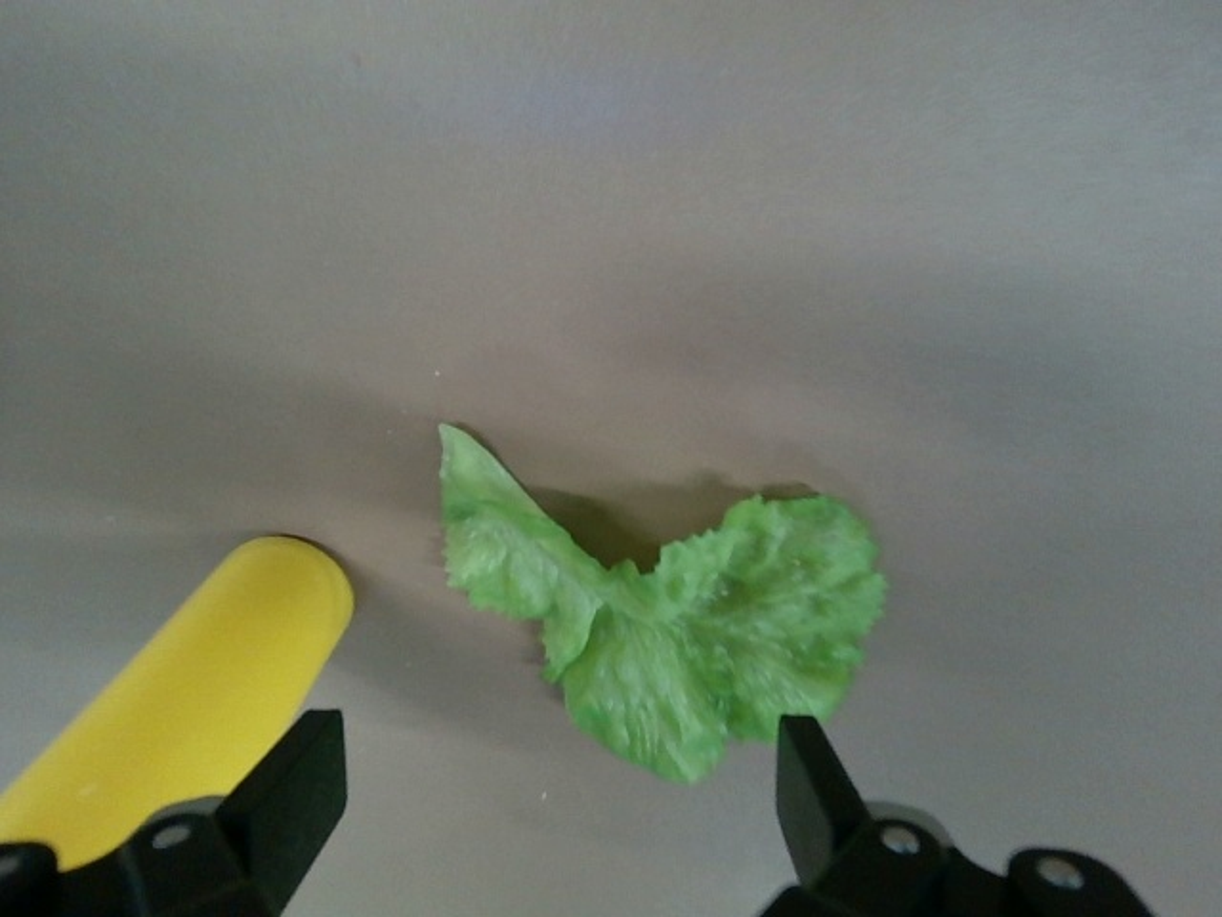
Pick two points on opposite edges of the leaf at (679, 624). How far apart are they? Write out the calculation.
Real size ≈ 14.7 cm
Endpoints: (447, 581), (860, 658)
Size in the image = √((860 - 447)² + (658 - 581)²) = 420 px
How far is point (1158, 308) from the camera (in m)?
0.21
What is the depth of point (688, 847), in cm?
31.6
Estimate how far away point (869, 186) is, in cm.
20.2
